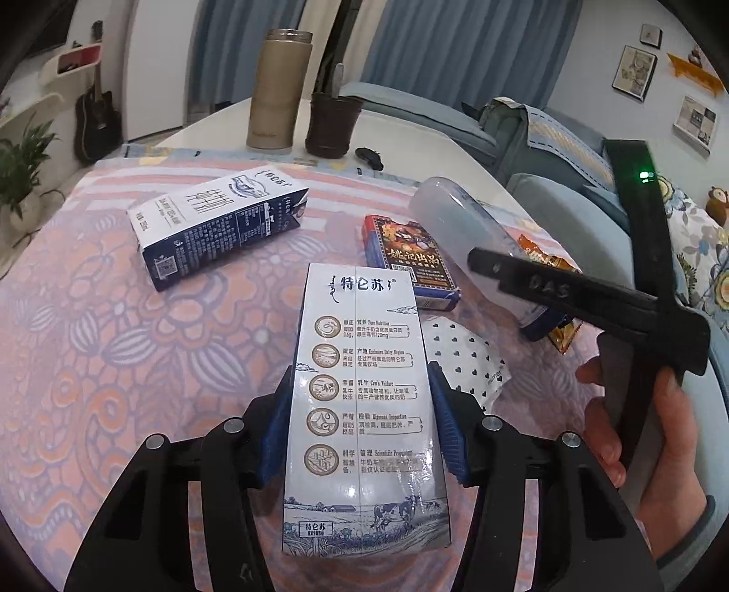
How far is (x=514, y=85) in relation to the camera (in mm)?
1475

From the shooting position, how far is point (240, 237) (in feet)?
0.558

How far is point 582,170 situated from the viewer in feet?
2.685

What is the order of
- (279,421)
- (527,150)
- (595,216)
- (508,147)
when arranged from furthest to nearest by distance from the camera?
(508,147) > (527,150) > (595,216) > (279,421)

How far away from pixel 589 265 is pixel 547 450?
0.763 meters

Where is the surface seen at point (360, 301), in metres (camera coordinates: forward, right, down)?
(0.124, -0.002, 0.000)

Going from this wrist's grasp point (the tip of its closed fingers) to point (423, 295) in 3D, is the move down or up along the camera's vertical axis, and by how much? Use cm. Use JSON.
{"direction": "up", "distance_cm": 3.9}

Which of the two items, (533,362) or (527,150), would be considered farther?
(527,150)

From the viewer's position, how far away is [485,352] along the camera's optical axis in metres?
0.156

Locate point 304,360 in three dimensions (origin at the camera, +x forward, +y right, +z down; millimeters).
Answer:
(103, -23, 22)

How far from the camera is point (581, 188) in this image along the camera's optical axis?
86.5 centimetres

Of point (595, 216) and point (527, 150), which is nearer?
point (595, 216)

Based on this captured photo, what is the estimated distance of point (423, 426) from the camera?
91 millimetres

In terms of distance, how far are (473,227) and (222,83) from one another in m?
2.220

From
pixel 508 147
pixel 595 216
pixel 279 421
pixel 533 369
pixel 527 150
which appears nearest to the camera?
pixel 279 421

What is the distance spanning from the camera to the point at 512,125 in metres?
0.884

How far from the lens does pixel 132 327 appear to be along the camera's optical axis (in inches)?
4.77

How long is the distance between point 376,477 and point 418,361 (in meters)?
0.048

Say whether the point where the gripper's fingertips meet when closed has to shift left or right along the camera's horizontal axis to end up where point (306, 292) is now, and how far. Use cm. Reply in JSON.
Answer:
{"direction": "left", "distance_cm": 2.6}

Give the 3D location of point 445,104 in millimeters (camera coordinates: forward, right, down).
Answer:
(1661, 607, -1477)

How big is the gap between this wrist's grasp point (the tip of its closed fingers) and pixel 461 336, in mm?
69

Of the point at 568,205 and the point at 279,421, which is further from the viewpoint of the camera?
the point at 568,205

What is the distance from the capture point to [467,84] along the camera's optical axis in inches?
59.92

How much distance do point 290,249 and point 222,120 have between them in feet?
1.539

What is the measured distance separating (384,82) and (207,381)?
2.176 m

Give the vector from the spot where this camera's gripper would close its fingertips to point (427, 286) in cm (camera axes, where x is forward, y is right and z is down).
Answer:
(5.5, 4.2, -4.5)

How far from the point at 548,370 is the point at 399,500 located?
0.578 feet
